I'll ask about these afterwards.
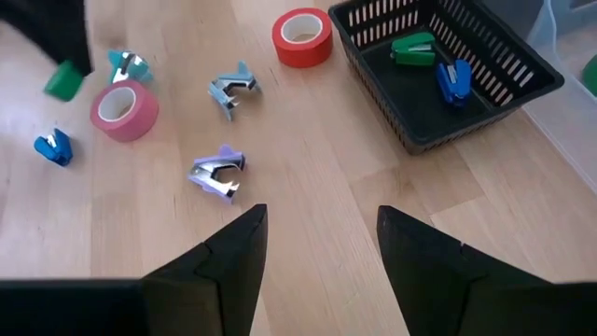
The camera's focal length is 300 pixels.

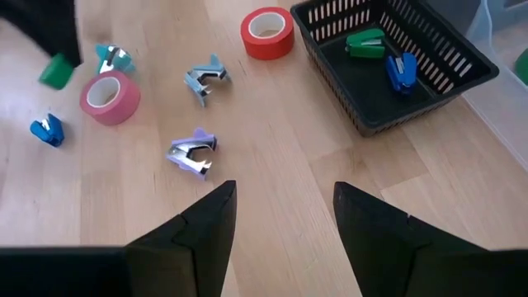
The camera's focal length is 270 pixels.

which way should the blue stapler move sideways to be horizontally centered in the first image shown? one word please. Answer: right
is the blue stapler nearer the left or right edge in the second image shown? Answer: left
